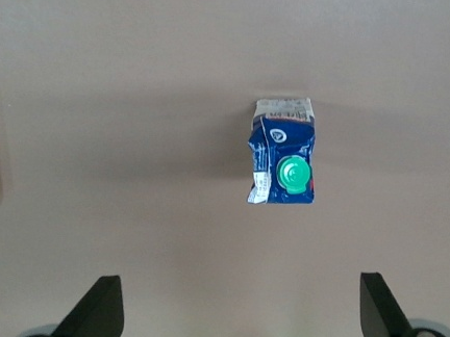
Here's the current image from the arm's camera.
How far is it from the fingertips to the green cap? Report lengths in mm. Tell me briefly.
That's about 228 mm.
